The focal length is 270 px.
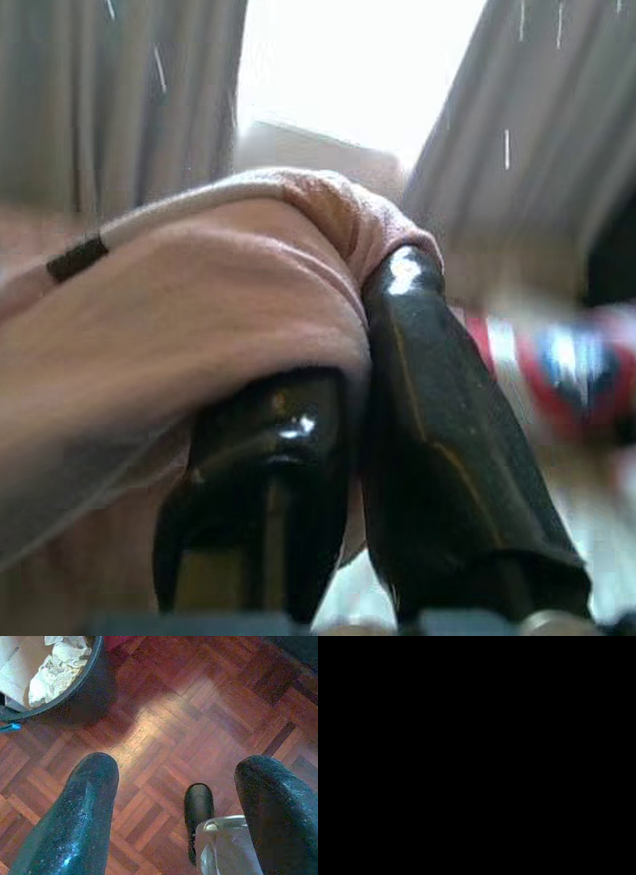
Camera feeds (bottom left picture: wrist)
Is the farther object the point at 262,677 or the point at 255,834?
the point at 262,677

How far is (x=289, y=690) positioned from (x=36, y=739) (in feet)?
2.163

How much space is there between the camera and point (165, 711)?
0.675 metres

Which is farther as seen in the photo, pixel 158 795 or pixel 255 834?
pixel 158 795

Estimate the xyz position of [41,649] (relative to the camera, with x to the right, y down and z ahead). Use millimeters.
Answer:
(-250, -225, 559)

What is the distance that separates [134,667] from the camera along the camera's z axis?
0.687m

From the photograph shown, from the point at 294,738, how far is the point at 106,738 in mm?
470

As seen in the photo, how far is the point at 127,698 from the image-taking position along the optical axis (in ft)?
2.235

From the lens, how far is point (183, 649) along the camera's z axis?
2.255ft

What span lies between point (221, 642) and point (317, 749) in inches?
14.21

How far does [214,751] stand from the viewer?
660 mm

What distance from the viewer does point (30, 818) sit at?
0.666m

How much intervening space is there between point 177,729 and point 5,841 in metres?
0.516

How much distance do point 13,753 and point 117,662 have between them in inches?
14.19

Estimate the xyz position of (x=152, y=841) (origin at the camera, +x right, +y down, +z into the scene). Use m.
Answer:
(-0.015, 0.208, 0.646)

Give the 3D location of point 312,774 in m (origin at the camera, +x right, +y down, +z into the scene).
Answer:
(0.374, 0.047, 0.648)

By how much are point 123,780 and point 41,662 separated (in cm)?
32.3

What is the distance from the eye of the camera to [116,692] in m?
0.665

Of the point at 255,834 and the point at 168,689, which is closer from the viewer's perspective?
the point at 255,834

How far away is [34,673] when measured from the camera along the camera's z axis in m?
0.551

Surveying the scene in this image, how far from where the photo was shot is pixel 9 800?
0.674 m
